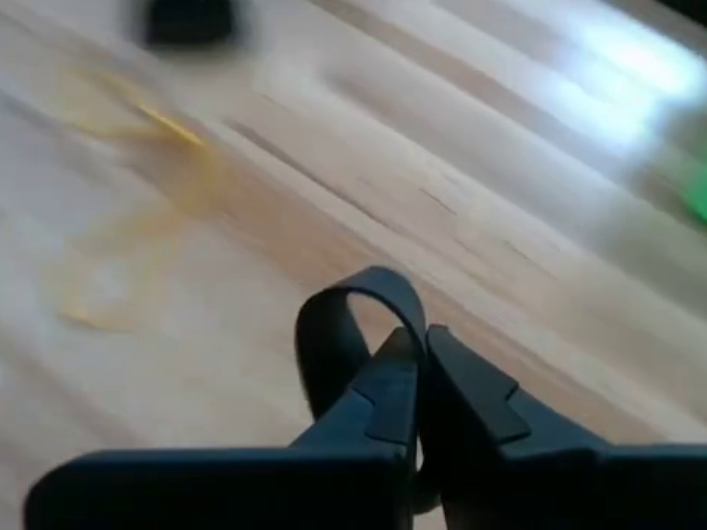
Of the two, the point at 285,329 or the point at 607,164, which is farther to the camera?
the point at 607,164

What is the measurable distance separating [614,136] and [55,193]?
26.6 cm

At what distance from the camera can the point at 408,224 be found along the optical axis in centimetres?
21.3

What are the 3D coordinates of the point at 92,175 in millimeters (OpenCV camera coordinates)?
(-111, -38, 209)

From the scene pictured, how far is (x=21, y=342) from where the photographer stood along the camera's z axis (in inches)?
7.17

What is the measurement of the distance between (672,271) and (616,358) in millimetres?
55

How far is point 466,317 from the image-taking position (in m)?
0.20

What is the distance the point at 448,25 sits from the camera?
0.26m

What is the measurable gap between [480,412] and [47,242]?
195mm

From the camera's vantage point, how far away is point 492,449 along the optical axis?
0.188 ft

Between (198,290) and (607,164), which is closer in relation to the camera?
(198,290)

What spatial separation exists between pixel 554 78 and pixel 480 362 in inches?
8.85

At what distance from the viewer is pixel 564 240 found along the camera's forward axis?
216 millimetres

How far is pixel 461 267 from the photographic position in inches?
8.16

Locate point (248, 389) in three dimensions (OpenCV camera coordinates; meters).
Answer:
(-0.039, 0.047, 0.182)

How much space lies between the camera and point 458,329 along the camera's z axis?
19.7cm

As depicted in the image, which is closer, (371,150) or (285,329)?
(285,329)

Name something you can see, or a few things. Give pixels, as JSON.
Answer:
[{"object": "black rubber band", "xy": [339, 331]}]
